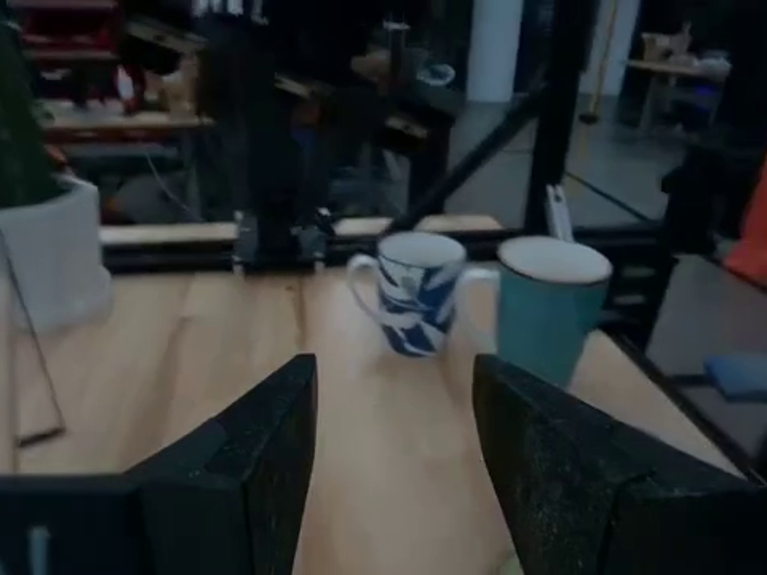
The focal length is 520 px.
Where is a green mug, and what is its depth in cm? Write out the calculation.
Location: (550, 278)
Opposite edges: (470, 268), (594, 327)
Size in pixels = √((594 - 470)² + (327 - 268)²) = 137 px
Actual size ≈ 11.7 cm
Depth = focal length × actual size / size in pixels = 520 × 11.7 / 137 = 44.4 cm
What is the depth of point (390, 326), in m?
0.509
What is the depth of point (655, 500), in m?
0.053
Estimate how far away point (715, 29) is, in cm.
393.9
